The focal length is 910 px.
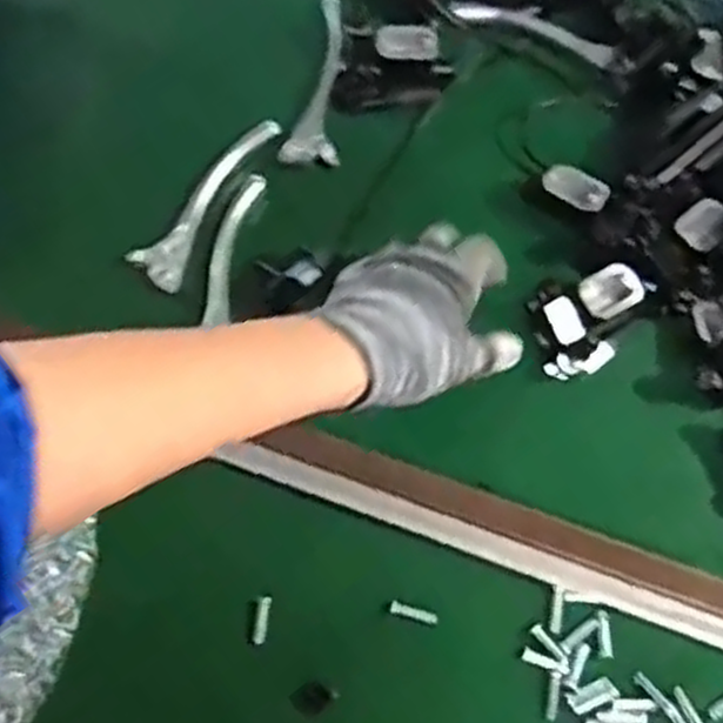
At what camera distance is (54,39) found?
738 millimetres

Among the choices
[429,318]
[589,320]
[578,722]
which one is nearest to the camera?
[429,318]

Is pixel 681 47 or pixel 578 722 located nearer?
pixel 578 722

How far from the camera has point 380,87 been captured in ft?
2.187

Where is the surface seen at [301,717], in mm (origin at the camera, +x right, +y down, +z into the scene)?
(-36, 212, 537)

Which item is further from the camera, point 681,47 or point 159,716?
point 681,47

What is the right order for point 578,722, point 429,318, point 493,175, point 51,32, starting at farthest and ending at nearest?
point 51,32, point 493,175, point 578,722, point 429,318

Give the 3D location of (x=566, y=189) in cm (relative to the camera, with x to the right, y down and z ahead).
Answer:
(13.7, -11.4, 60.7)

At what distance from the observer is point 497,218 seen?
0.649 meters

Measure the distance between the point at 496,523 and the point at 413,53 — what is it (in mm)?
336

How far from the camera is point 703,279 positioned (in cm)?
58.9

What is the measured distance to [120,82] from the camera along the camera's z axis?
725mm

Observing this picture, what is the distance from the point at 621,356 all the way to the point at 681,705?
22.2 cm

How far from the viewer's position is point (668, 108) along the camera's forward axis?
0.618 metres

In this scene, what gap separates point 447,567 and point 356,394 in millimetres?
187

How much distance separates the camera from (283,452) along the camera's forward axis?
1.889 feet

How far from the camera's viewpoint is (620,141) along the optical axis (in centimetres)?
63.1

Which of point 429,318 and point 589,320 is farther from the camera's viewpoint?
point 589,320

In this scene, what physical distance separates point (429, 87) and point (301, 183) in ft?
0.381

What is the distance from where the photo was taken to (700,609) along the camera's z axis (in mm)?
537

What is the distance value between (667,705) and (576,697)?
0.173 ft

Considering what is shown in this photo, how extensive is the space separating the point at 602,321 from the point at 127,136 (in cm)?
38.3

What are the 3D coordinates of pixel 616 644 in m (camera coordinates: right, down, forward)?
(0.154, 0.171, 0.539)
